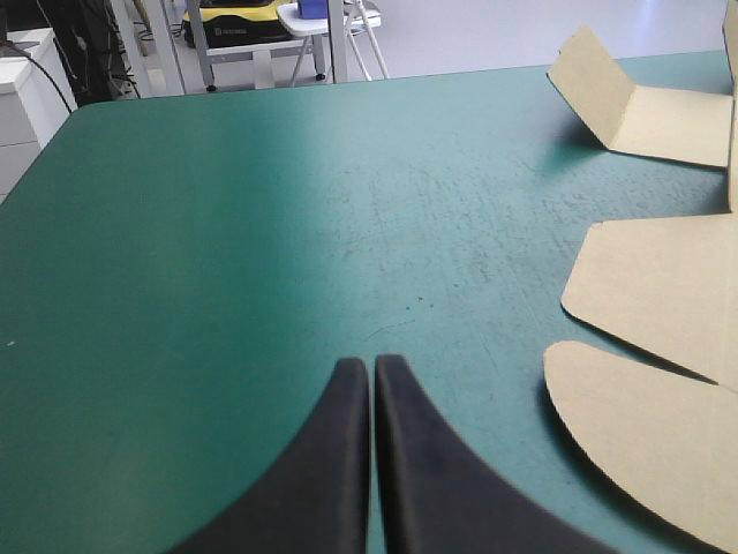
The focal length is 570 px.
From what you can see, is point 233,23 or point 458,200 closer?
point 458,200

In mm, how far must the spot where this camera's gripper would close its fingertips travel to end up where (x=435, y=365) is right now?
241

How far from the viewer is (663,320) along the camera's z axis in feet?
1.227

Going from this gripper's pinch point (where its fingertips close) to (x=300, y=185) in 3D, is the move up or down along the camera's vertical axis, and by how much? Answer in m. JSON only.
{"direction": "up", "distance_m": 0.091}

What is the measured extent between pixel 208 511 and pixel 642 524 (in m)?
0.210

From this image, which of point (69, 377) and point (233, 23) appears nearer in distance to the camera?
point (69, 377)

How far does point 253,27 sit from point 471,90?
2.385 m

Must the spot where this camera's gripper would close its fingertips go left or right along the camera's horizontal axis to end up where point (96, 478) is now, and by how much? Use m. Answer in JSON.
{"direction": "left", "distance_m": 0.144}

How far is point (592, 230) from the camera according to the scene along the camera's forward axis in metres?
0.455

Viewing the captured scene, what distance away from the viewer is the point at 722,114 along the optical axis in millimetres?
604

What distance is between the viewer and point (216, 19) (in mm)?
2839

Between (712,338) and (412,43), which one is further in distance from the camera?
(412,43)

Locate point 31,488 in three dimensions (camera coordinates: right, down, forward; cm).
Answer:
(-17.5, 12.6, 30.2)

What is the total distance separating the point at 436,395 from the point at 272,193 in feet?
0.872

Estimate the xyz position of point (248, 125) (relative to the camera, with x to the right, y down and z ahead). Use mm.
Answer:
(-131, -139, 644)

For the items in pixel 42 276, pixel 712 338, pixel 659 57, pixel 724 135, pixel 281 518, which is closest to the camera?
pixel 281 518

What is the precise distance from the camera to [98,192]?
541 mm

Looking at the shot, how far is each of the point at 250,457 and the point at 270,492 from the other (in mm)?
257

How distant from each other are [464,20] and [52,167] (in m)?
2.742

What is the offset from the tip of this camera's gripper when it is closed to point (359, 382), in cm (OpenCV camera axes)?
(-0.3, -0.7, -1.7)

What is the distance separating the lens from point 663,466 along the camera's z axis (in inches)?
11.53

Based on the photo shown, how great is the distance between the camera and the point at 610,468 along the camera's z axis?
294mm

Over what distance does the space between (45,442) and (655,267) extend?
1.352ft

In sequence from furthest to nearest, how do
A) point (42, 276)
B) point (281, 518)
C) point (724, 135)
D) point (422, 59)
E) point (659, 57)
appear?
point (422, 59), point (659, 57), point (724, 135), point (42, 276), point (281, 518)

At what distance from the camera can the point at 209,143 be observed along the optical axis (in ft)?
2.010

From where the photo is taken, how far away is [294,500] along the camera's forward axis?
69 millimetres

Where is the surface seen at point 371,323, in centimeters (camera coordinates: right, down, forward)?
(0.5, 5.1, 38.5)
